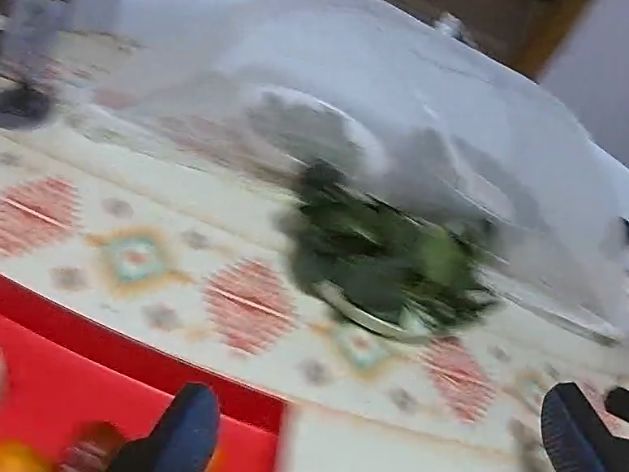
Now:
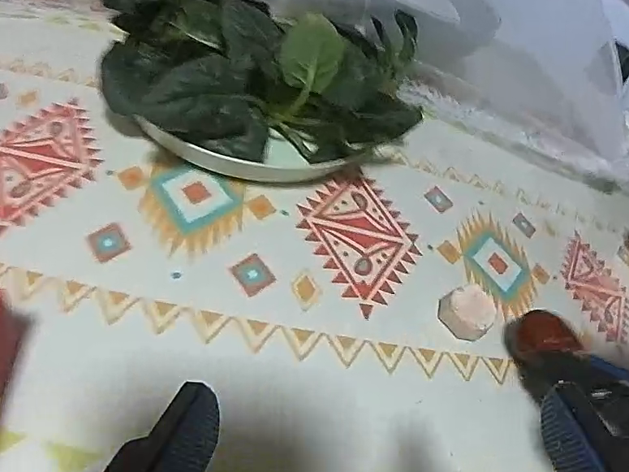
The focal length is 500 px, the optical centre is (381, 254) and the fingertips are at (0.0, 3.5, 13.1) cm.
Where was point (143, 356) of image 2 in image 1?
[352, 448]
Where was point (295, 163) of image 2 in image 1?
[421, 329]
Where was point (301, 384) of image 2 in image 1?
[440, 468]
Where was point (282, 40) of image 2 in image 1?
[419, 243]
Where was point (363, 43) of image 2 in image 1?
[462, 245]
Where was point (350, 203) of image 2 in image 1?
[452, 357]
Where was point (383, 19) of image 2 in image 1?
[471, 223]
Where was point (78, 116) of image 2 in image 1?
[267, 273]
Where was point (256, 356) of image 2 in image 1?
[415, 451]
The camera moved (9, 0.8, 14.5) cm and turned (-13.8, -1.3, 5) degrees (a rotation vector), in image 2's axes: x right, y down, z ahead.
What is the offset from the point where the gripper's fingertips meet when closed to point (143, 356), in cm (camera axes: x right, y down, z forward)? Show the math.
In image 1: (352, 448)
Lens distortion: too large to triangulate
Depth ≈ 18.0 cm
Right of the camera ≈ -9.5 cm
Down from the camera ≈ 4.1 cm
Offset = (right, down, depth) − fingertips = (-9.5, 4.1, 18.0) − (0.0, 3.5, 13.1) = (-9.5, 0.6, 4.9) cm
Would the fingertips close on that exact spot? no
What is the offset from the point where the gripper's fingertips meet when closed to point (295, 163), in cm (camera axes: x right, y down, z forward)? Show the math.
In image 1: (421, 329)
Lens distortion: small
With the camera's turn undone = (421, 329) rotated by (13.8, 1.3, -5) degrees = (433, 204)
Parallax in x = 433 − 295 = 138 px
Pixels from centre = 433 − 381 = 52 px
Depth = (focal length × move right − pixels from centre × move ahead) ÷ parallax = (500 × 9 − 52 × 14.5) ÷ 138 = (4500 − 754) ÷ 138 = 3746 ÷ 138 = 27.1 cm
Right of the camera = (x − centre x) × depth ÷ focal length = (295 − 381) × 27.1 ÷ 500 = -4.7 cm
Down from the camera = (y − centre y) × depth ÷ focal length = (163 − 254) × 27.1 ÷ 500 = -4.9 cm
Offset = (right, down, depth) − fingertips = (-4.7, -4.9, 27.1) − (0.0, 3.5, 13.1) = (-4.7, -8.4, 14.0) cm
Would the fingertips close on that exact spot? no
